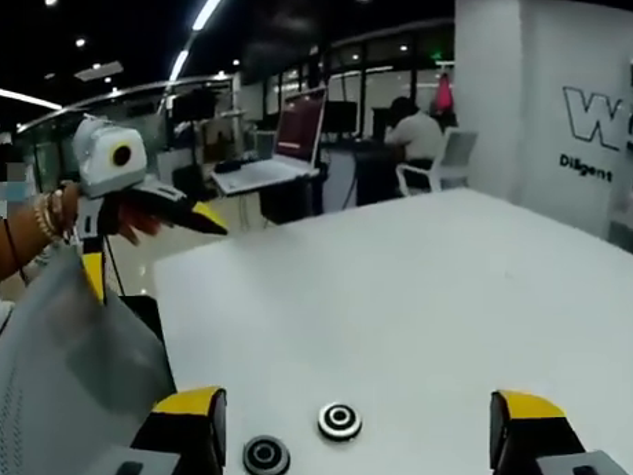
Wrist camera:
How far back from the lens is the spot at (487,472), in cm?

16.8

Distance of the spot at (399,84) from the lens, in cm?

345.0

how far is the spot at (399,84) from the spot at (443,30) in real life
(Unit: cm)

100.7

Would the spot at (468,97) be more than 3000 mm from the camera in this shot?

No.

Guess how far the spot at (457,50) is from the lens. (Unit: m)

1.955

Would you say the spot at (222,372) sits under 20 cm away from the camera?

No.

